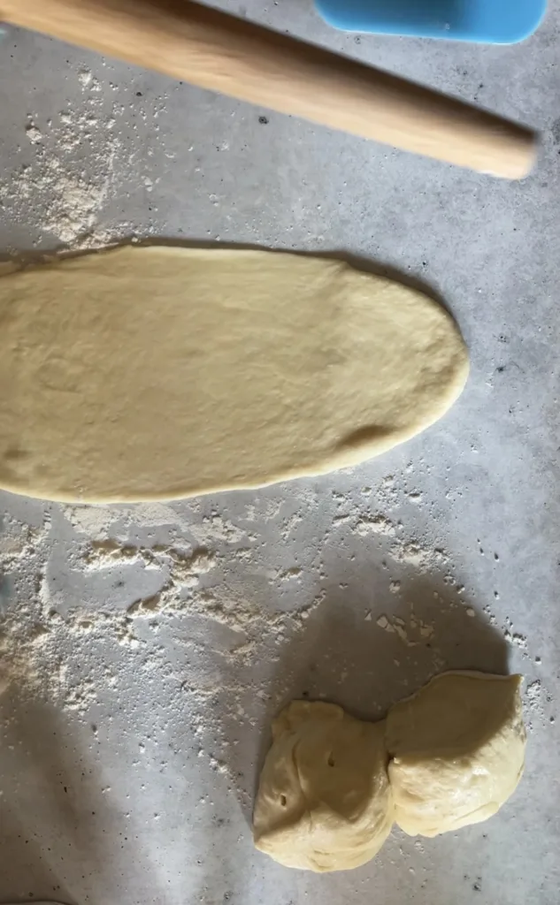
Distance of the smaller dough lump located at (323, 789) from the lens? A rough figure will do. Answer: 46 centimetres.
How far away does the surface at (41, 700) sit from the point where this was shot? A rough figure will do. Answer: 50 centimetres.
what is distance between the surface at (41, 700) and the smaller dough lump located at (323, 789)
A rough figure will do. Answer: 17 centimetres.
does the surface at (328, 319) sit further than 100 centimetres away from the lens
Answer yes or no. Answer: No.
